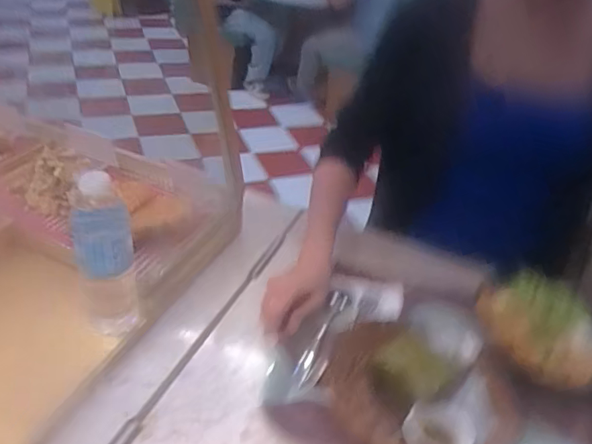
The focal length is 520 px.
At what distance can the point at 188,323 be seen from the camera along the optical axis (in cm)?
72.0

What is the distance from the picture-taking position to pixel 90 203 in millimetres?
557

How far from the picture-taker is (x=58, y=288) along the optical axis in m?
0.684

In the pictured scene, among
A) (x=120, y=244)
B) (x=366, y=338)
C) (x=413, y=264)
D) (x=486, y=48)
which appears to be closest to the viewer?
(x=120, y=244)

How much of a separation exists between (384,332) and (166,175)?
433 mm

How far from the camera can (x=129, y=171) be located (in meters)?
0.862

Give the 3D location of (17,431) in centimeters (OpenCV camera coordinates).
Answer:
(-29.5, 22.2, 55.1)

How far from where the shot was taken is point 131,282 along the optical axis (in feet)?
2.206

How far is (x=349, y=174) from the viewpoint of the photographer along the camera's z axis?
39.47 inches

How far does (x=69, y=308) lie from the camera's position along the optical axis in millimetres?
666

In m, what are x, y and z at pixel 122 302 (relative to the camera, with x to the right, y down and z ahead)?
(-0.221, 0.103, 0.664)

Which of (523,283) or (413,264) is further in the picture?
(413,264)

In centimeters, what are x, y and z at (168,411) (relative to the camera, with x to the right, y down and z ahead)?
(-14.8, 22.0, 60.5)

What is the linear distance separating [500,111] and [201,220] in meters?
0.547

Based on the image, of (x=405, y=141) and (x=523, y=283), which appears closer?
(x=523, y=283)

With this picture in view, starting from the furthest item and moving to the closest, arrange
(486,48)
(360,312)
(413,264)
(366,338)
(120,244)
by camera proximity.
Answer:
(486,48) → (413,264) → (360,312) → (366,338) → (120,244)

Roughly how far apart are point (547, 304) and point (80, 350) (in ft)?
2.011

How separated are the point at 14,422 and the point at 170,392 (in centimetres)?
16.5

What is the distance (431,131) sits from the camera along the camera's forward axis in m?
0.986

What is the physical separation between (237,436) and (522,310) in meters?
0.401

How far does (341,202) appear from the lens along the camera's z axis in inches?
40.38

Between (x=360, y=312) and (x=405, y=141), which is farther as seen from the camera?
(x=405, y=141)

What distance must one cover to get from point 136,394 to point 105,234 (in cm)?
19.9
